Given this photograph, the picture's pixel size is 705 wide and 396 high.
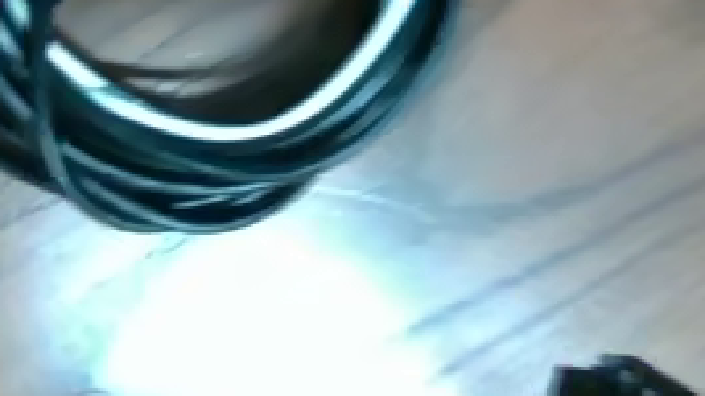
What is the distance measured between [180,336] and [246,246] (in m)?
0.03

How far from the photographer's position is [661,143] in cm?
24.2

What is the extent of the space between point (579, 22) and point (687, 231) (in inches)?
2.70

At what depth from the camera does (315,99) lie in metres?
0.20

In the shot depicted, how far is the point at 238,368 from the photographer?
0.22m

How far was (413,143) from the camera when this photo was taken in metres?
0.22

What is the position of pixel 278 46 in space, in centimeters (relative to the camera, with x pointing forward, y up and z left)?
(20.3, 3.6, 1.8)

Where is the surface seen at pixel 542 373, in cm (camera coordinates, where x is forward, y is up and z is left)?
(25.0, -4.7, -5.1)

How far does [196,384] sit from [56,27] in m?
0.10

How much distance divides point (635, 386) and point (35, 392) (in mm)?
160

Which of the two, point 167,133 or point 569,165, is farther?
point 569,165

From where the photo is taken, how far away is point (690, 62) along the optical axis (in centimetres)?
23.8

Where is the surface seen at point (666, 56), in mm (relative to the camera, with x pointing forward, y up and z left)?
(236, 38, -82)

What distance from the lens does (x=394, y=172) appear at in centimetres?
22.1

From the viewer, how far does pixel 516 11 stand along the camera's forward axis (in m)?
0.22

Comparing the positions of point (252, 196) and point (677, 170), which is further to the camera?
point (677, 170)

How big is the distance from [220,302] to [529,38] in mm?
103

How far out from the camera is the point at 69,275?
7.99 inches

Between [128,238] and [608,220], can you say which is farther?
[608,220]

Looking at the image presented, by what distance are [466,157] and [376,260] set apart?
0.115 ft

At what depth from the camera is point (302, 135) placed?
7.75 inches
